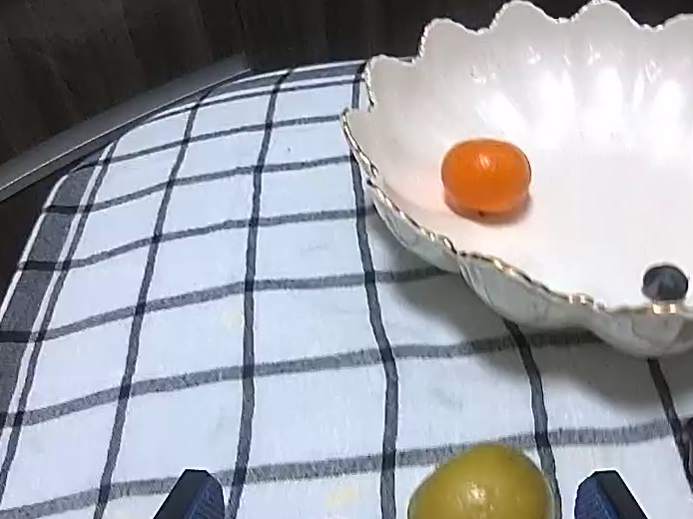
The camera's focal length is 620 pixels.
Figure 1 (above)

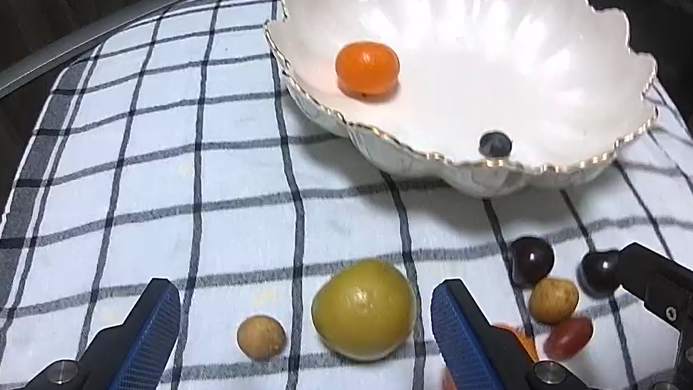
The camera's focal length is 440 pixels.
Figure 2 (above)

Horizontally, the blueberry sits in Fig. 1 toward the right.
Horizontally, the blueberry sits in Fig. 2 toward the right.
